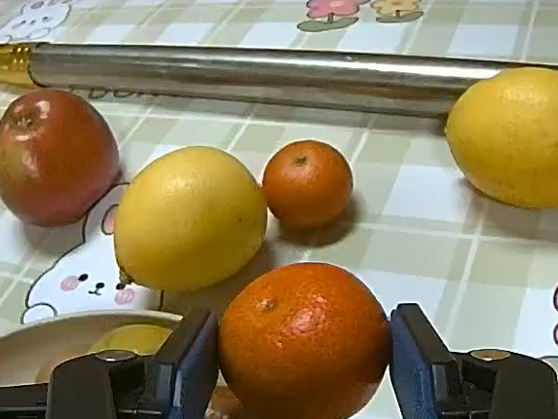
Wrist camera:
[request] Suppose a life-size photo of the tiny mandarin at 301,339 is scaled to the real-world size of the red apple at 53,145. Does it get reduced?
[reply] No
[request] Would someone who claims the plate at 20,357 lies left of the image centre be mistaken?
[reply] No
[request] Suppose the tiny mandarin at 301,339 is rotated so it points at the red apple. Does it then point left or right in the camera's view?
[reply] Left
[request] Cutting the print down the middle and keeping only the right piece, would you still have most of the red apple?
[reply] No
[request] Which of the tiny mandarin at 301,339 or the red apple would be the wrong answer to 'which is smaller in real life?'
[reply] The red apple
